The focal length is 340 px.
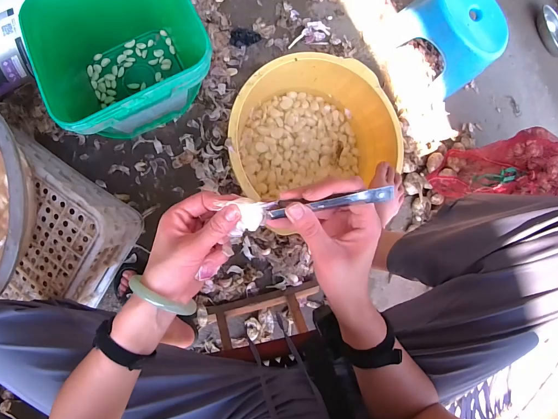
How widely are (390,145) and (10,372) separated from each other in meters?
0.809

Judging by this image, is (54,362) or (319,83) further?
(319,83)

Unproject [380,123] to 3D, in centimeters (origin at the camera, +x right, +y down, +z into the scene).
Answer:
(23.9, -19.2, 73.7)

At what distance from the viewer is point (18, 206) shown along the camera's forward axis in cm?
35.8

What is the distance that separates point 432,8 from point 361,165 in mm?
462

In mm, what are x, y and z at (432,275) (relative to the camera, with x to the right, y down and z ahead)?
(225, 96, 449)

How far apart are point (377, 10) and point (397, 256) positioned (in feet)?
2.671

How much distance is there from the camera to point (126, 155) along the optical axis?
0.770m

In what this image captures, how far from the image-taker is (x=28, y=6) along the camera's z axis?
0.371 meters

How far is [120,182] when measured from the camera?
2.514ft

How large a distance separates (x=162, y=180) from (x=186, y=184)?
6.1 cm

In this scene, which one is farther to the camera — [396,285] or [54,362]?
[396,285]

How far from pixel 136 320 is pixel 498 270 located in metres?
0.395

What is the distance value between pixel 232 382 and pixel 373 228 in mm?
323

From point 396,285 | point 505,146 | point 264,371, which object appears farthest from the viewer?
point 396,285

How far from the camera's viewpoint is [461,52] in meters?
0.704

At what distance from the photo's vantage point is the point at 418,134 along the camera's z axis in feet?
3.019

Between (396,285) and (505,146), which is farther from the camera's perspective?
(396,285)

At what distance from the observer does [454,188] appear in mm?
798

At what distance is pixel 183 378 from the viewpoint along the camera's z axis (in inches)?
16.88

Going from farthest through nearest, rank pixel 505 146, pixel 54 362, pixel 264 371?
pixel 505 146, pixel 264 371, pixel 54 362

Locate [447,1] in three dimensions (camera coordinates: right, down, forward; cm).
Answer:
(46.4, -50.9, 66.9)

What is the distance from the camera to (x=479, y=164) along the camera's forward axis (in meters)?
0.832
